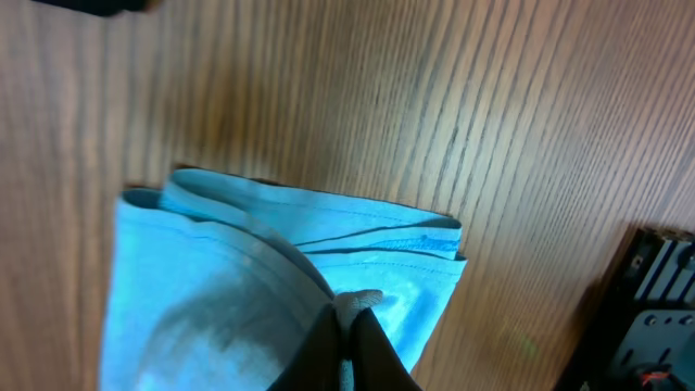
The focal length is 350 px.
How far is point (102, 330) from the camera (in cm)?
19.5
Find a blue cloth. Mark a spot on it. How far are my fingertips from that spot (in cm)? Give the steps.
Where the fingertips would meet: at (343, 323), depth ≈ 9.5 cm
Blue cloth: at (242, 250), depth ≈ 17.0 cm
Ahead = object depth - fingertip depth = 17.0 - 9.5 = 7.5 cm
Right of the fingertips ≈ -4.9 cm
Down from the fingertips ≈ -0.8 cm
Straight-line distance = √(ahead² + right² + down²) = √(7.5² + (-4.9)² + (-0.8)²) = 9.0 cm
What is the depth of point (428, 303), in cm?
22.8
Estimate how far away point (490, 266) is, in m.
0.243
